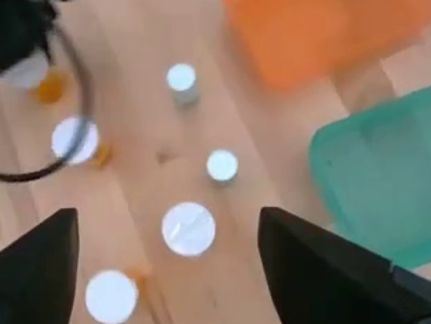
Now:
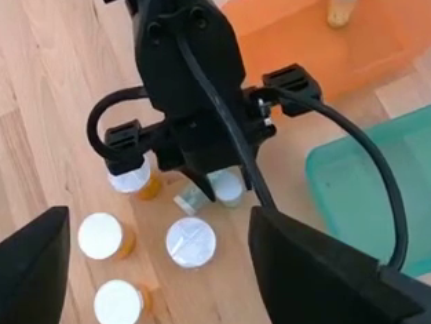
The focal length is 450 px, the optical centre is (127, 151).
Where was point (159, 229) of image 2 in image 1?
[153, 213]
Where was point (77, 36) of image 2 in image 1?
hidden
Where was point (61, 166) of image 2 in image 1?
[42, 145]
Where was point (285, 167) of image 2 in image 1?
[286, 146]
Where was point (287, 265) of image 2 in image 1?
on the gripper
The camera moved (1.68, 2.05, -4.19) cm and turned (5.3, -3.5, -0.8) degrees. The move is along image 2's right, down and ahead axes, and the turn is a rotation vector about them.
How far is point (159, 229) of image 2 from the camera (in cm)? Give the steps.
Match in image 1: (153, 213)
Lens distortion: small
With the camera's turn undone = (153, 213) rotated by (-5.3, 3.5, 0.8) degrees = (180, 257)
Shift in y = 257 - 229 = 28 px
Pixels from centre = 257 - 151 = 106 px
Depth = (focal length * move down - pixels from centre * move ahead) / shift = (450 * 2.05 - 106 * (-4.19)) / 28 = (922.5 - (-444.14)) / 28 = 1366.64 / 28 = 48.8 cm
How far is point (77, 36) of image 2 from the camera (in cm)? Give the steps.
Match in image 1: hidden, so can't triangulate
Depth ~ 58.5 cm
